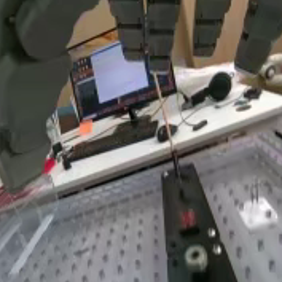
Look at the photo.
Compared with the surface at (75, 31), is the surface at (161, 236) closer to the camera? Write 1 for yes and 0 for no.
1

Can you tell how much farther the camera is from the surface at (8, 271) than from the likely bearing @ (195, 257) in cm? Reply in plain English.
Estimated 13.4 centimeters.

the surface at (206, 253) or the surface at (120, 201) nearer to camera
Reply in plain English.
Going with the surface at (206, 253).

